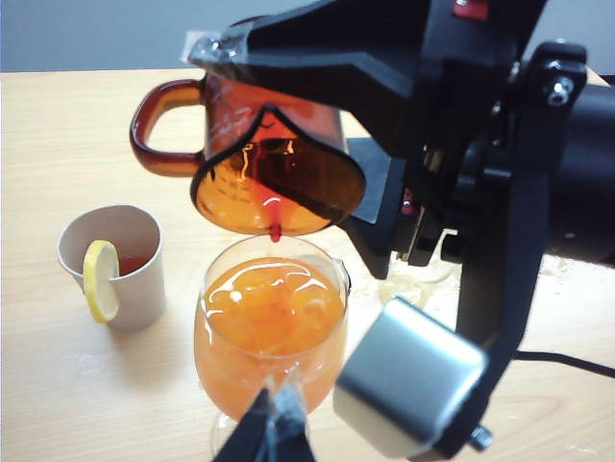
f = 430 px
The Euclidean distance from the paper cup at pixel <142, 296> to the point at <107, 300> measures 4 cm.
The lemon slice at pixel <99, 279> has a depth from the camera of 29 cm.
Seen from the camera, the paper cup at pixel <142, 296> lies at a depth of 34 cm.
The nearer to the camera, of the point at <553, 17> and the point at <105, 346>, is the point at <105, 346>.
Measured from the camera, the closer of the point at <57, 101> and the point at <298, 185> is the point at <298, 185>.
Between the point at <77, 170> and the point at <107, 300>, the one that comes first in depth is the point at <107, 300>.
